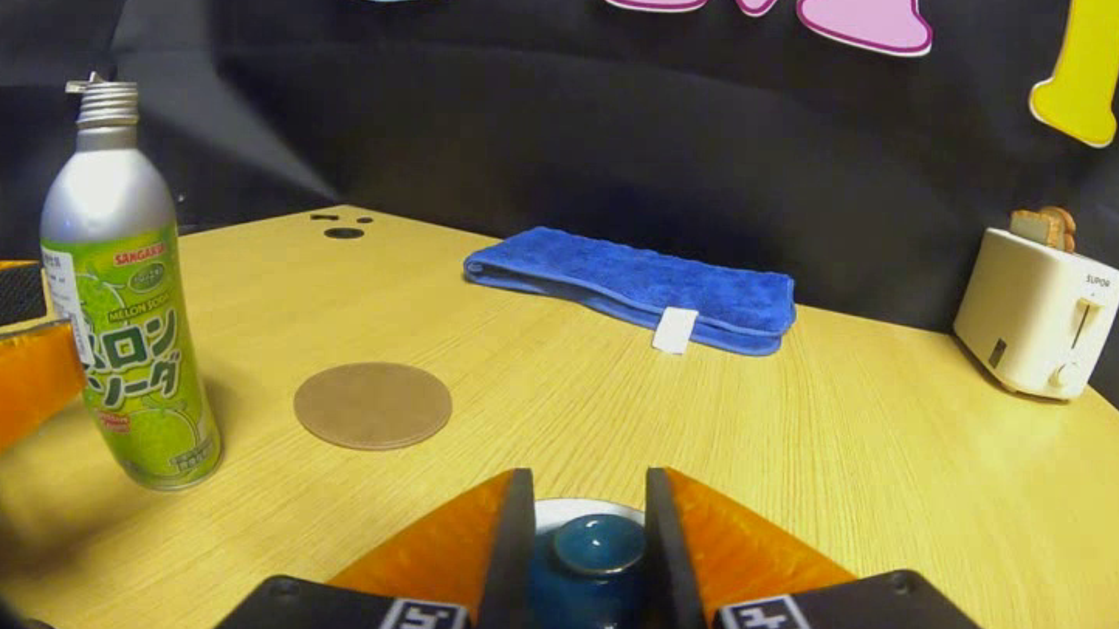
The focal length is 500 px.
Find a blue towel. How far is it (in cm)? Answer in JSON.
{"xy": [628, 282], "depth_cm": 54.3}
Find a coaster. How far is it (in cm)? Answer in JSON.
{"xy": [374, 406], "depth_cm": 27.4}
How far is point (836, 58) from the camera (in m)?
0.460
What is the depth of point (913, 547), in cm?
18.2
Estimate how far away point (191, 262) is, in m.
0.457
